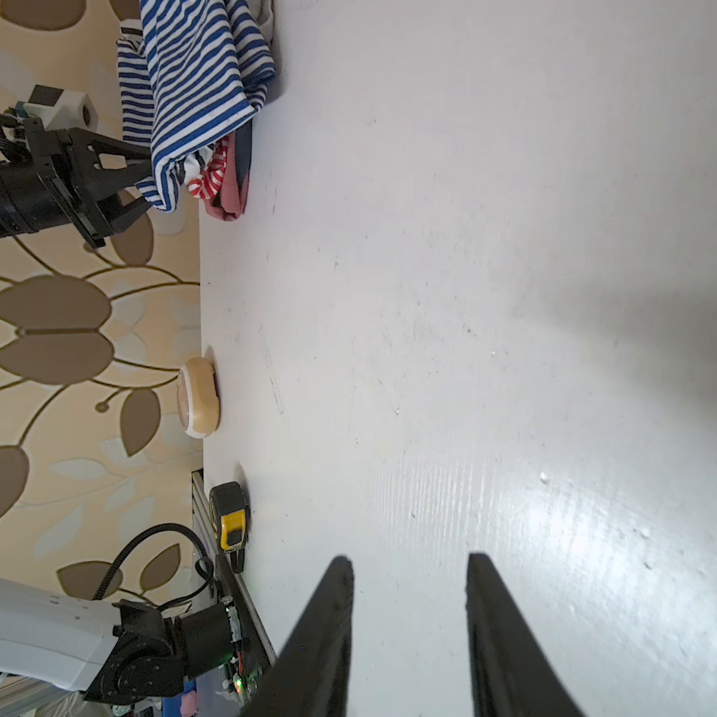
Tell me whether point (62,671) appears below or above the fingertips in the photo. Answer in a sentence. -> Point (62,671) appears below the fingertips in the photo.
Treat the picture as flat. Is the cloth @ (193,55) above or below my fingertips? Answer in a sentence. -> The cloth @ (193,55) appears above the fingertips in the picture.
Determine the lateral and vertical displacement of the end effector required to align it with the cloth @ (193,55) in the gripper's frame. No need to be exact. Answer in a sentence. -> Correction is 7 in left and 6 in up.
